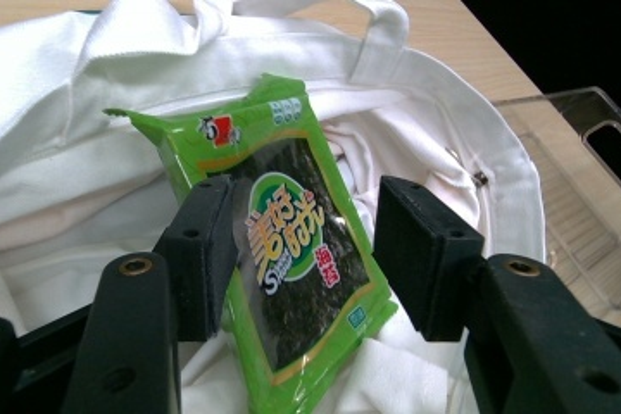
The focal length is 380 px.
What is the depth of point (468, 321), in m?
0.08
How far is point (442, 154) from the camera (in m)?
0.24
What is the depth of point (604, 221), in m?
0.42
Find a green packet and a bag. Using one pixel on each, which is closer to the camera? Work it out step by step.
Green packet: at (307, 299), depth ~ 17.4 cm
Bag: at (45, 199), depth ~ 14.0 cm
Depths: 14.0 < 17.4
Closer to the camera: bag
